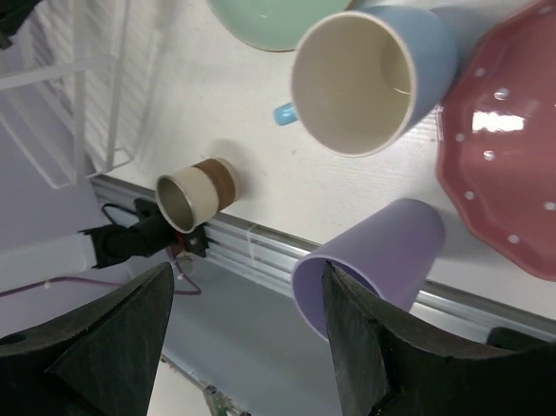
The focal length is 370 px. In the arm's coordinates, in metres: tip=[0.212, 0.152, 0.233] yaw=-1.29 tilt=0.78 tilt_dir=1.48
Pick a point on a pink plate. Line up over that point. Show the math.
Pink plate: pixel (497, 113)
Going straight down, the gripper lands at: (444, 132)
Error right in the image ≈ 0.027 m
Error up in the image ≈ 0.017 m
Image right, in the arm's axes = (cos(yaw), sin(yaw)) = (cos(-1.29), sin(-1.29)) = (0.277, -0.961)
Image up, in the arm's axes = (-sin(yaw), cos(yaw)) = (0.961, 0.277)
Move = error right × image right + error up × image up = 0.027 × (0.277, -0.961) + 0.017 × (0.961, 0.277) = (0.024, -0.021) m
New position = tip + move = (0.212, 0.152) + (0.024, -0.021) = (0.236, 0.131) m
Length of the move = √(0.024² + (-0.021)²) = 0.032 m
Lined up before the move (within 0.02 m)? 0.032 ≥ 0.02, so no
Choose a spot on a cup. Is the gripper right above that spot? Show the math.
Cup: pixel (373, 68)
Going straight down, the gripper lands at: (444, 132)
Error right in the image ≈ -0.063 m
Error up in the image ≈ 0.036 m
Image right, in the arm's axes = (cos(yaw), sin(yaw)) = (cos(-1.29), sin(-1.29)) = (0.277, -0.961)
Image up, in the arm's axes = (-sin(yaw), cos(yaw)) = (0.961, 0.277)
Move = error right × image right + error up × image up = -0.063 × (0.277, -0.961) + 0.036 × (0.961, 0.277) = (0.017, 0.071) m
New position = tip + move = (0.212, 0.152) + (0.017, 0.071) = (0.229, 0.223) m
Length of the move = √(0.017² + 0.071²) = 0.073 m
Lined up (within 0.02 m)? 0.073 ≥ 0.02, so no
